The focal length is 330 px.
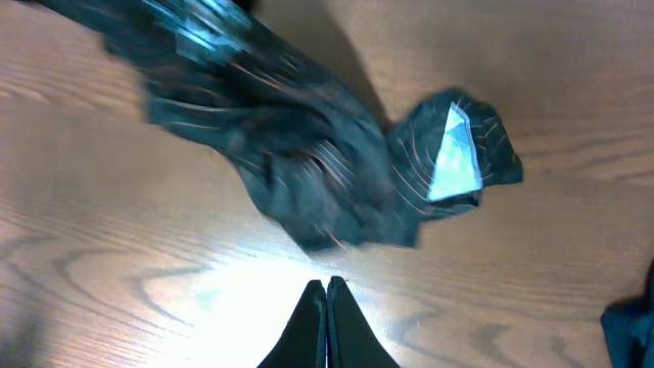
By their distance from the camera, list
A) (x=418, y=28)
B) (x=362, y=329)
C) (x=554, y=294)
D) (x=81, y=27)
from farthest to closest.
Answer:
(x=81, y=27) > (x=418, y=28) > (x=554, y=294) > (x=362, y=329)

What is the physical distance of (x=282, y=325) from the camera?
396mm

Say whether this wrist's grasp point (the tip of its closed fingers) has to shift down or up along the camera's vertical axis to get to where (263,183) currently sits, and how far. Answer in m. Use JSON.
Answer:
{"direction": "up", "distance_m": 0.033}

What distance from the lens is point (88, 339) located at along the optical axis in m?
0.424

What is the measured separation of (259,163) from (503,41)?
331 millimetres

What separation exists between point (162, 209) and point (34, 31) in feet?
1.117

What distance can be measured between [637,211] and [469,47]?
262 millimetres

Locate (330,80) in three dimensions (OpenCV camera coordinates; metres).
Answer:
(0.008, -0.123, 0.399)

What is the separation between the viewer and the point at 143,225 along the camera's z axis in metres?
0.431

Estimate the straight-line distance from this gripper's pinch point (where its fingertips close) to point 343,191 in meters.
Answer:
0.298

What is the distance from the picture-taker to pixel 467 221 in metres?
0.384

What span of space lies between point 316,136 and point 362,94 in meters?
0.083

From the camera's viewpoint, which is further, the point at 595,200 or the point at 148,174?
the point at 148,174

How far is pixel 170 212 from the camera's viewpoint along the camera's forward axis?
1.407 ft

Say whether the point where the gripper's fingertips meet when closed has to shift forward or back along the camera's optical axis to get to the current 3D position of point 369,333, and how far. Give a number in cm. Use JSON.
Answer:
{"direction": "back", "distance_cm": 3.2}

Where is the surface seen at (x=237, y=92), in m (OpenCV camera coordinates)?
(-0.100, -0.104, 0.385)

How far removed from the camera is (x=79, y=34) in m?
0.475

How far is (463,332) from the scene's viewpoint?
14.61 inches

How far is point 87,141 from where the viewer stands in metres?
0.454

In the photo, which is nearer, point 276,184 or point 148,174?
point 276,184

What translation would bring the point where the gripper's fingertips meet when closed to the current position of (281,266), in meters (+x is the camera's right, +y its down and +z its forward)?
(-0.051, 0.067, 0.309)

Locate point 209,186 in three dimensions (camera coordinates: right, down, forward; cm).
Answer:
(-14.6, 0.5, 42.6)

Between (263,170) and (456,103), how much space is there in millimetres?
241

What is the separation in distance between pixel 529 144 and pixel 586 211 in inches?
3.73

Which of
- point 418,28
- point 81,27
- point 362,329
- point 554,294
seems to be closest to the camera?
point 362,329

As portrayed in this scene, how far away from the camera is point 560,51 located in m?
0.391

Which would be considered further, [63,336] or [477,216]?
[63,336]
